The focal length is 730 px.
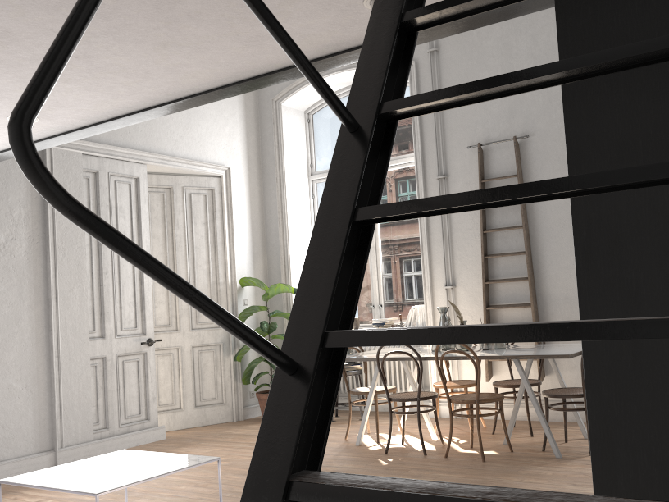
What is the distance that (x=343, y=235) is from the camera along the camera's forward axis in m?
1.28

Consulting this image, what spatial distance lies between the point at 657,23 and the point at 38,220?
5.96m

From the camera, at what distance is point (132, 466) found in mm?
4171

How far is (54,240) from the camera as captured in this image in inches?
261

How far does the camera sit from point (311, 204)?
363 inches

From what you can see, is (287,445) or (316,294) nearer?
(287,445)

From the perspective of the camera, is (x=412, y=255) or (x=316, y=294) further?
(x=412, y=255)

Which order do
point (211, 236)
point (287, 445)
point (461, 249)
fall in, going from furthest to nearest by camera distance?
1. point (211, 236)
2. point (461, 249)
3. point (287, 445)

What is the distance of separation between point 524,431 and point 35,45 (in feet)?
16.7

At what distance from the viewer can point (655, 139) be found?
158 cm

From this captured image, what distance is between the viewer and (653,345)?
157 cm

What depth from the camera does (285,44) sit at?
1248 mm

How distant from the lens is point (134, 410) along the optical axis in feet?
23.7

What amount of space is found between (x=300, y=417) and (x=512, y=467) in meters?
4.43

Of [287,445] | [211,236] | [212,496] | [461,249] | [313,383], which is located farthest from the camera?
[211,236]

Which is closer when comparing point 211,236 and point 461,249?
point 461,249

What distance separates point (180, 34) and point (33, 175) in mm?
2583

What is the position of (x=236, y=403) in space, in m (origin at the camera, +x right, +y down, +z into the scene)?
(-1.12, 1.74, 8.33)

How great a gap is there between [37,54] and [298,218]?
5692 millimetres

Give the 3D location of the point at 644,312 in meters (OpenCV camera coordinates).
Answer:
(0.69, 0.14, 1.58)

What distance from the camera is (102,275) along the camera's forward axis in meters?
7.04

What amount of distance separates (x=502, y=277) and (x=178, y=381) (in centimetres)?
368

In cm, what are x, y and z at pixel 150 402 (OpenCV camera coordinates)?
(-185, 152, 736)
